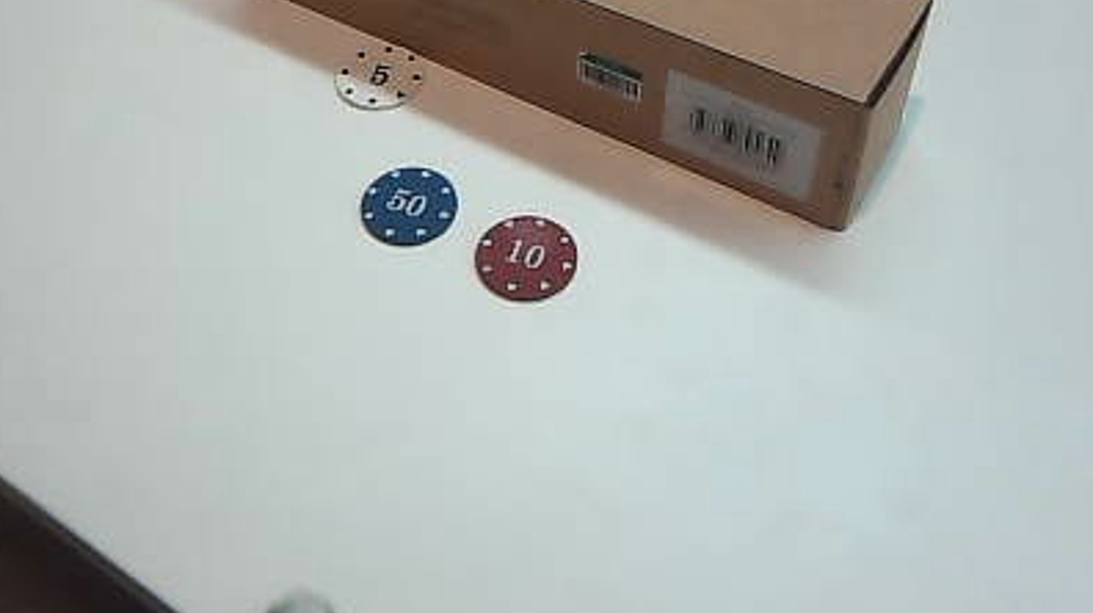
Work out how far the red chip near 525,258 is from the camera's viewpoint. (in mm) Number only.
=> 473
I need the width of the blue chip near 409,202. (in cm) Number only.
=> 3.7
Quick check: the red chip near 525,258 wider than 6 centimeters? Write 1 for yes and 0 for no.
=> 0
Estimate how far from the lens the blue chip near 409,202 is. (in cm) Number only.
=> 49.7
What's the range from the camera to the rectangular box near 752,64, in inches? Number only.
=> 17.4
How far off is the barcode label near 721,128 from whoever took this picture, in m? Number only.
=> 0.470
